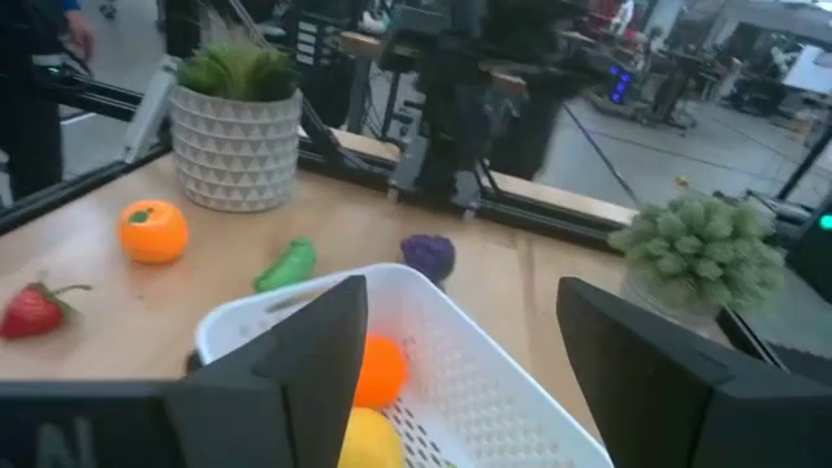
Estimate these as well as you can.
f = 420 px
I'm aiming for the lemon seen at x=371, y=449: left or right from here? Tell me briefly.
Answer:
Left.
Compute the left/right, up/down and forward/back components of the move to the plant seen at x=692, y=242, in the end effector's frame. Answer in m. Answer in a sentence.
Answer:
Move 0.253 meters to the right, 0.094 meters down and 0.273 meters forward.
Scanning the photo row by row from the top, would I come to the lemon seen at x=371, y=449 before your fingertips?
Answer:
No.
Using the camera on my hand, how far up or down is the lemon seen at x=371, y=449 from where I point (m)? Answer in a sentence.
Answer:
Moving 0.127 meters down aligns it.
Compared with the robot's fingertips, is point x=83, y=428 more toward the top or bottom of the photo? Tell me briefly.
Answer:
Point x=83, y=428 is closer to the bottom edge than the robot's fingertips.
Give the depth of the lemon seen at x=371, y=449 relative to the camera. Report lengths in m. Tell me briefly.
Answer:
Looks like 0.218 meters.
